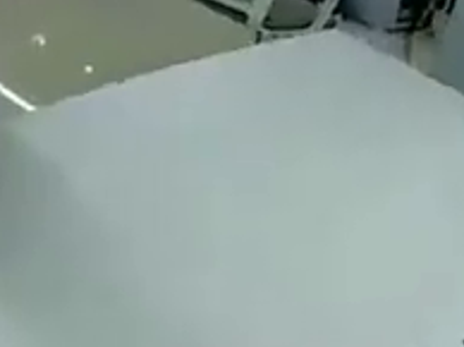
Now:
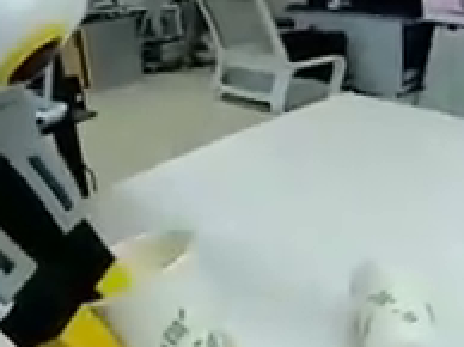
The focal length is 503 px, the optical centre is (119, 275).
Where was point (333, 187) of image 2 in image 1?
[294, 178]
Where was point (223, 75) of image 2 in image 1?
out of view
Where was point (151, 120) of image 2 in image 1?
[120, 7]
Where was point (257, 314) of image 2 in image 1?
out of view
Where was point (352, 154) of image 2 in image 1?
[330, 126]
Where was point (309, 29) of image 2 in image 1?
out of view
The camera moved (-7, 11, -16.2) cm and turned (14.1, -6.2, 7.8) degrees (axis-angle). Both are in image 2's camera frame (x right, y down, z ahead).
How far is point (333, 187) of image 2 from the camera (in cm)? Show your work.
Match in image 1: (294, 178)
Lens distortion: too large to triangulate
Depth by eye ~ 62.1 cm
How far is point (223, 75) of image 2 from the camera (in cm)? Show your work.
Match in image 1: out of view, so can't triangulate
Depth by eye ~ 211.6 cm
